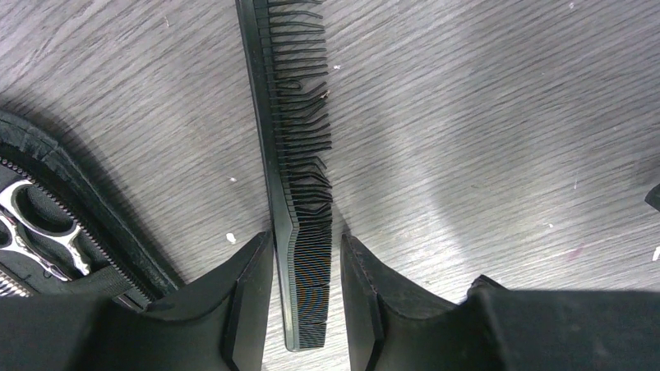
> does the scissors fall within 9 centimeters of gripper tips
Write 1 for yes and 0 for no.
0
